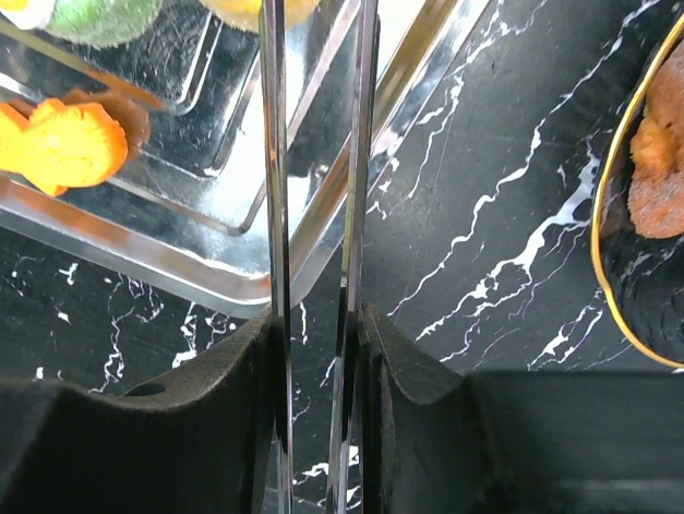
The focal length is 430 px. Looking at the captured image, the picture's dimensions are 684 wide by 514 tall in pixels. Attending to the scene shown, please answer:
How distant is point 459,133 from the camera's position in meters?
0.189

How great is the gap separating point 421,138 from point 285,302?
0.103 meters

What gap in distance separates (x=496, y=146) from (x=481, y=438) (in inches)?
7.08

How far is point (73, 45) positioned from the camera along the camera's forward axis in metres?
0.171

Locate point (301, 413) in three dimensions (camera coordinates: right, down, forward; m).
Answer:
(-0.028, 0.107, 0.293)

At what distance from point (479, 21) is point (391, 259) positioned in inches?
4.45

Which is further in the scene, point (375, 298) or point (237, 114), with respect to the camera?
point (375, 298)

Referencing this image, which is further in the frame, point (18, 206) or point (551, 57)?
point (18, 206)

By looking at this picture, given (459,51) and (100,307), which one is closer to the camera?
(459,51)

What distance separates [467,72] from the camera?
175mm

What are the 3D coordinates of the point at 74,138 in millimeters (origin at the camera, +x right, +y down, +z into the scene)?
(-108, -48, 171)

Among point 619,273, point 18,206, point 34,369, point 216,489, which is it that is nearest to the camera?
point 216,489

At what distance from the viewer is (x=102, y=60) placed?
0.569 ft

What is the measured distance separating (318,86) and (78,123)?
97 millimetres

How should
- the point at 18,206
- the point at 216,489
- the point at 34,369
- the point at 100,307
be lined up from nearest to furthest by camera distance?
1. the point at 216,489
2. the point at 18,206
3. the point at 100,307
4. the point at 34,369

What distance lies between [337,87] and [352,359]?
11.2cm

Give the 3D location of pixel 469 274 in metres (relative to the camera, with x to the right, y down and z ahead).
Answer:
(0.068, 0.009, 0.230)

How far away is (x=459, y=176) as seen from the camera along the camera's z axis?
200 mm

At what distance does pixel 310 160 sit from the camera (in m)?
0.196

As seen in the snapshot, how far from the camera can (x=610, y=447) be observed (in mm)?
30

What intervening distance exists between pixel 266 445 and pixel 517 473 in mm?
83

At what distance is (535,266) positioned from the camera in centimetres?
22.6

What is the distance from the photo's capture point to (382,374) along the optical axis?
0.082m
